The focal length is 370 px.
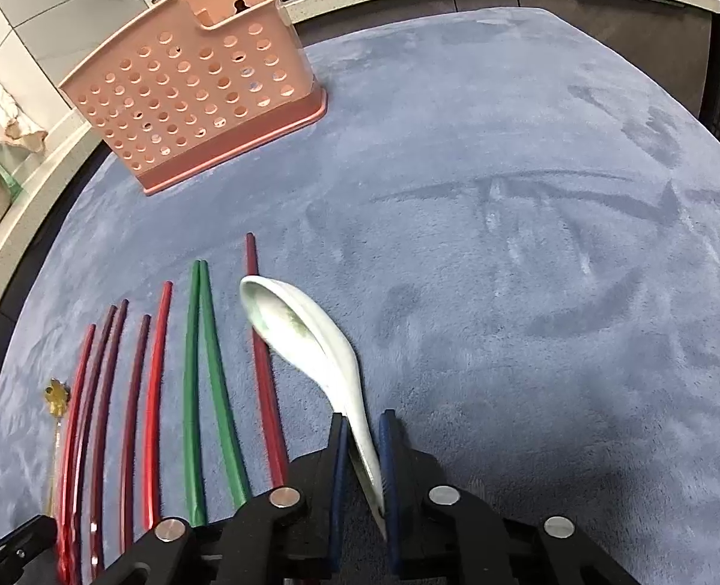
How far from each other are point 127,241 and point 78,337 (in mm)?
91

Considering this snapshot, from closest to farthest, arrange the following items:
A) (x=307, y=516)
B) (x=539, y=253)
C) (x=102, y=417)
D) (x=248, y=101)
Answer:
(x=307, y=516) → (x=539, y=253) → (x=102, y=417) → (x=248, y=101)

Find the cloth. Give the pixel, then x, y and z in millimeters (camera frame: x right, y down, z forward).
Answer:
(571, 289), at (83, -3, 129)

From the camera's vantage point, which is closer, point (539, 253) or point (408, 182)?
point (539, 253)

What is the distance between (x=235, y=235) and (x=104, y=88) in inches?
6.93

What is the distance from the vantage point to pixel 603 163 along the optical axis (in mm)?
161

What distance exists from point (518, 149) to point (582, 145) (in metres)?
0.039

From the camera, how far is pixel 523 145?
18.4 centimetres

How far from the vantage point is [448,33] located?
31.8 cm

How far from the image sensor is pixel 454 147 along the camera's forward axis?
0.197 metres

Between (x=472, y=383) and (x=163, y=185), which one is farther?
(x=163, y=185)

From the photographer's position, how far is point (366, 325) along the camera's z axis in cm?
14.9

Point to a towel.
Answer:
(2, 104)

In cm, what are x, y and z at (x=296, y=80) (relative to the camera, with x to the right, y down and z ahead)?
(-4.6, -15.7, 24.0)

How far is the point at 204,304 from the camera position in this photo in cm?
18.5

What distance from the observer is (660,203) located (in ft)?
0.447

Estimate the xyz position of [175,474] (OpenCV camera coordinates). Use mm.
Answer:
(-84, 79, 137)

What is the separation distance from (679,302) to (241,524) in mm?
166

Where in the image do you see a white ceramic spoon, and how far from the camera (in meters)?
(301,332), 0.148 meters

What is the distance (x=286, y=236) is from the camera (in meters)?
0.196
